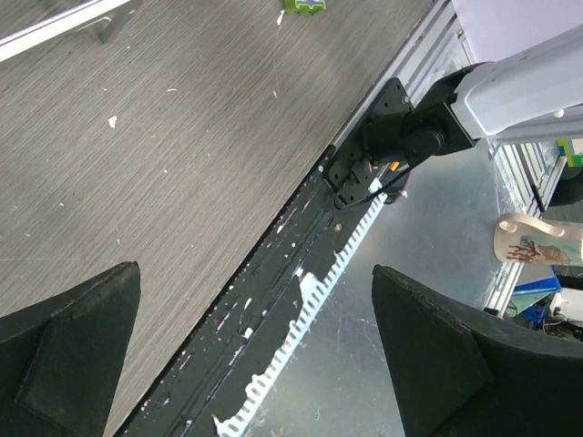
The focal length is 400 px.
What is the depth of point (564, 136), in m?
0.68
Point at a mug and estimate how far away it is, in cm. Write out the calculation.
Position in the image: (533, 240)
Edges: (542, 263), (546, 220)
Size in pixels = sqrt((546 - 542)^2 + (263 - 220)^2) = 43 px
Real size: about 8.1 cm
Distance = focal length * real size / size in pixels = 400 * 8.1 / 43 = 75.3 cm
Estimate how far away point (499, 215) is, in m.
0.78
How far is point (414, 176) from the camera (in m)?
0.61
